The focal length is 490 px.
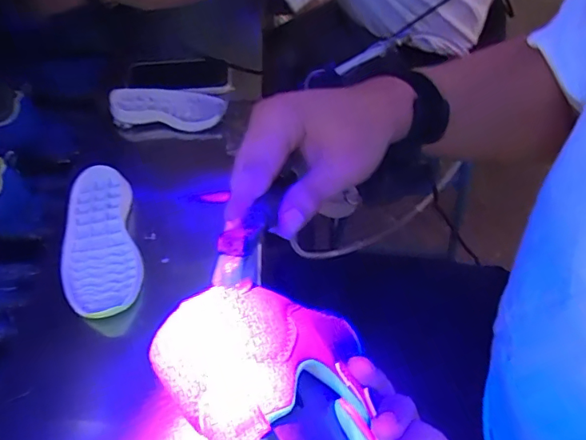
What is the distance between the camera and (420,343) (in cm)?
64.7

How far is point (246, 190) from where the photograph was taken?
0.918 feet

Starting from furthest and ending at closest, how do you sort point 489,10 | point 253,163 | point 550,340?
point 489,10 → point 550,340 → point 253,163

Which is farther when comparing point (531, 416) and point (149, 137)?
point (149, 137)

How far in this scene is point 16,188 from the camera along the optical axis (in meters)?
0.619

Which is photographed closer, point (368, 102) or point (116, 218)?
point (368, 102)

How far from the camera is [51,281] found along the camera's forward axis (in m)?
0.572

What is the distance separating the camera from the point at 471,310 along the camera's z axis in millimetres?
643

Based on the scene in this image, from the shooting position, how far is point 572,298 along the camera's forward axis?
29.0 cm

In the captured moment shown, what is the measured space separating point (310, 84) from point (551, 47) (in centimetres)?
24.5

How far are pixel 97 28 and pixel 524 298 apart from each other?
2.753ft

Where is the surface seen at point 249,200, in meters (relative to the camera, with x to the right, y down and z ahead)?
(-0.025, -0.011, 0.276)

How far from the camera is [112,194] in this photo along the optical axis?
0.590m

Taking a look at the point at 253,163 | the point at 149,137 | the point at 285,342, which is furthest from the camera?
the point at 149,137

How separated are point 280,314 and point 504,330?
239 mm

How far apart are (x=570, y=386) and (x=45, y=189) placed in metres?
0.634

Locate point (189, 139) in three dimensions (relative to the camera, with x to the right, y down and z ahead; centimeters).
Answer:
(-14.6, -11.3, 68.2)

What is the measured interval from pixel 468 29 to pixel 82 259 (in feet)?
2.156

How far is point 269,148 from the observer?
28.9 cm

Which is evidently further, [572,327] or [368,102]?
[368,102]

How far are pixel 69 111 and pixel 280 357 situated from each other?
2.292 feet

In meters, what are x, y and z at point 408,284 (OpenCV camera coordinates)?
(0.156, 0.087, 0.664)

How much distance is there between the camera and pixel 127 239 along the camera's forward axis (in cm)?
54.6
